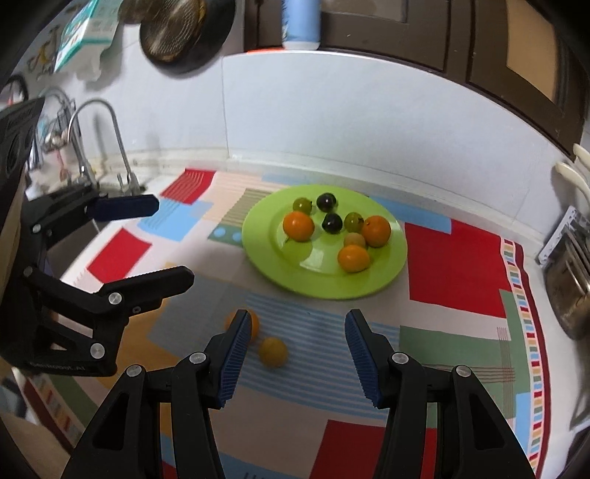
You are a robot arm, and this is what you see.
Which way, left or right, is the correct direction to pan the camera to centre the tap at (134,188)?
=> Left.
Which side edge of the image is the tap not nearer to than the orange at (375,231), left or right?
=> Right.
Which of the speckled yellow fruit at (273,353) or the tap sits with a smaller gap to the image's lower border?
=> The speckled yellow fruit.
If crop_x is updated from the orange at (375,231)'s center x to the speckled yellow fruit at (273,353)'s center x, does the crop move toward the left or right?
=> Left.
